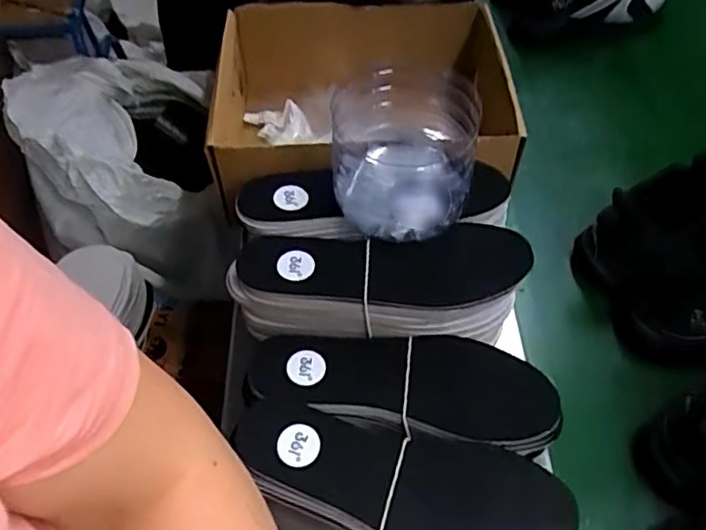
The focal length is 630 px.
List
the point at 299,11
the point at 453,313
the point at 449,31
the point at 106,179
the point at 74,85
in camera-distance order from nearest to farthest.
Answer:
1. the point at 453,313
2. the point at 299,11
3. the point at 449,31
4. the point at 106,179
5. the point at 74,85

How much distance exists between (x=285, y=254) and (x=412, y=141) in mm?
140

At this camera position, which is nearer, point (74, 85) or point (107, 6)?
point (74, 85)

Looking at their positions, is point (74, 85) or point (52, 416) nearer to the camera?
point (52, 416)

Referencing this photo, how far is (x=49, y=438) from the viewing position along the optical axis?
0.659 feet

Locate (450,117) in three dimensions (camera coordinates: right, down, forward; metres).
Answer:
(0.074, -0.112, 0.479)

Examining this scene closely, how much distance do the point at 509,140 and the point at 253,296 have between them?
0.235 meters

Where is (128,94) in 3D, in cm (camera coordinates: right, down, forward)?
(-41.4, -31.6, 116.7)

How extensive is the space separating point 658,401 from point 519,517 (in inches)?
7.39

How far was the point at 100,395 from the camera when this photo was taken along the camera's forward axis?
0.219 meters

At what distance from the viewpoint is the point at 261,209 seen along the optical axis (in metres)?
0.493

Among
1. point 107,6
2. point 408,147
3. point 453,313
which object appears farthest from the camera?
point 107,6

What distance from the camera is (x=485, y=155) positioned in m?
0.509

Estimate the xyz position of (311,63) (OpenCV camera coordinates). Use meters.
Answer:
(-0.041, -0.199, 0.622)

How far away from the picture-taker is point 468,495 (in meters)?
0.384

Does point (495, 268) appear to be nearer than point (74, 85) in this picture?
Yes

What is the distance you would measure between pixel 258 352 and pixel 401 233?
0.446ft

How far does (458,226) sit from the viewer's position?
1.565 ft

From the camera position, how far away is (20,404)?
19.0 cm

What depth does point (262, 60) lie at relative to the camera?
2.242 ft

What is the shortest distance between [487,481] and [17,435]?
0.927ft

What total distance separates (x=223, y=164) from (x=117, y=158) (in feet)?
1.985

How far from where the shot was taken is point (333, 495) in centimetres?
38.4
